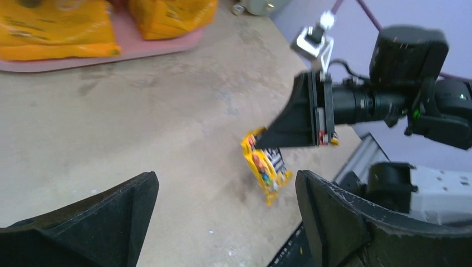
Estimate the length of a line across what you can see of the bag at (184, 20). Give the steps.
Real size ≈ 13.0 cm
Edges: (135, 20), (212, 20)
Size in the image = 212 − 135 = 77 px
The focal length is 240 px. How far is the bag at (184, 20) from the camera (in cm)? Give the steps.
Distance = focal length × real size / size in the image = 240 × 13.0 / 77 = 40.5 cm
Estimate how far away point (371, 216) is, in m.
0.076
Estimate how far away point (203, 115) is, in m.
0.431
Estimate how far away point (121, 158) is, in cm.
32.8
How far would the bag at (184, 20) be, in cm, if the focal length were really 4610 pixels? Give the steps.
Distance = focal length × real size / size in the image = 4610 × 13.0 / 77 = 778.3 cm
